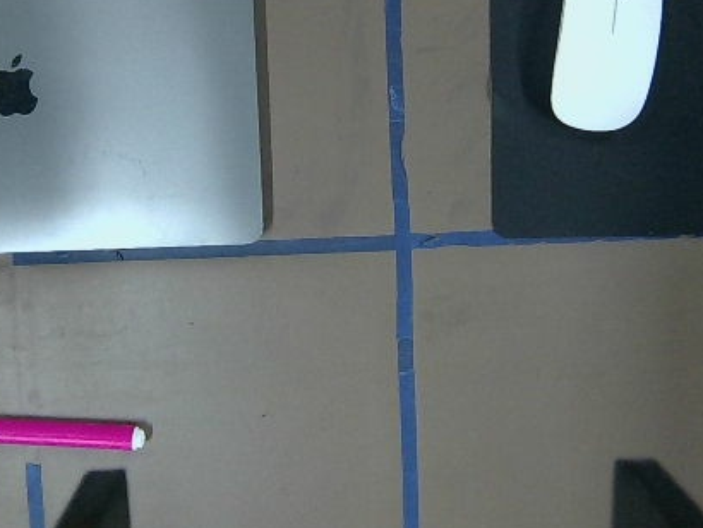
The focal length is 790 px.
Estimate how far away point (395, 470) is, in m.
0.512
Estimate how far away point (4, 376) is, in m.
0.512
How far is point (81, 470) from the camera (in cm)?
51.6
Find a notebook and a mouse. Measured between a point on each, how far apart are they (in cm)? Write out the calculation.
Notebook: at (4, 79), depth ~ 49.2 cm
Mouse: at (609, 24), depth ~ 46.3 cm
Gap in the image plane ~ 36.6 cm
Depth gap = 49.2 - 46.3 = 2.9 cm
Distance = sqrt(gap in the image plane**2 + depth gap**2) = sqrt(36.6**2 + 2.9**2) = 36.7 cm
